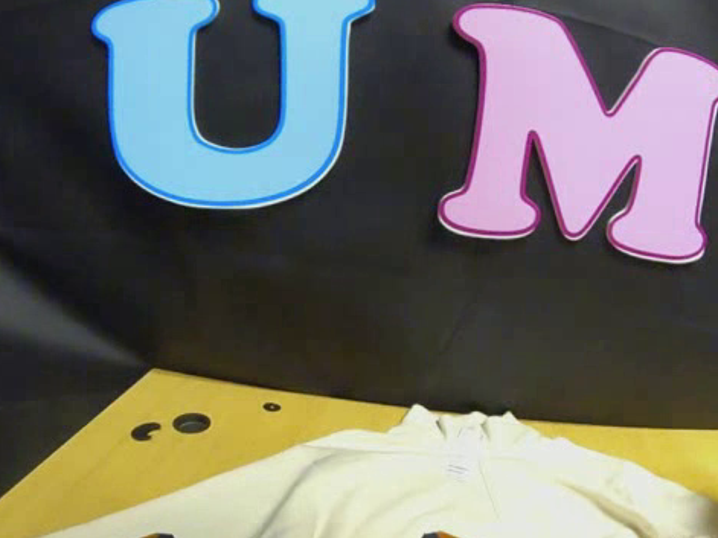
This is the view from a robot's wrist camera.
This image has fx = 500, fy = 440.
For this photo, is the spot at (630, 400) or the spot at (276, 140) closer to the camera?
the spot at (276, 140)
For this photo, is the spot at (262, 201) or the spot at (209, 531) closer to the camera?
the spot at (209, 531)
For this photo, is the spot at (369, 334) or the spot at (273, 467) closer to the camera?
the spot at (273, 467)
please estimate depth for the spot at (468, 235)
roughly 55.4 cm
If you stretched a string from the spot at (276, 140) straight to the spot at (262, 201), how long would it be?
roughly 8.3 cm
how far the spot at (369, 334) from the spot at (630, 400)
roughly 41.8 cm
